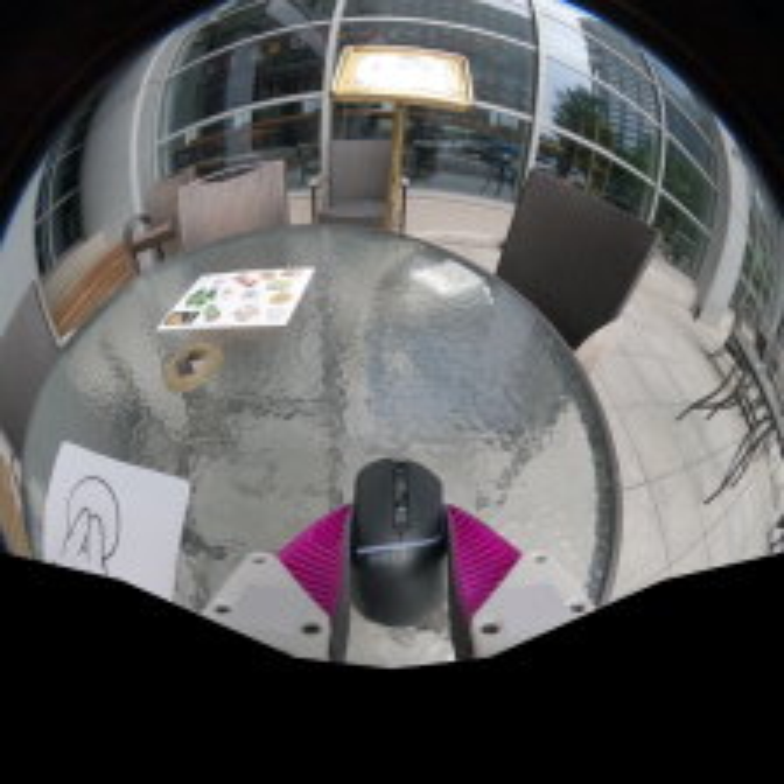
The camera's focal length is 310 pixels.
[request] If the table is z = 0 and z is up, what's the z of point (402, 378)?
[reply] roughly 0.0 cm
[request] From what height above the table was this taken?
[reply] roughly 21.3 cm
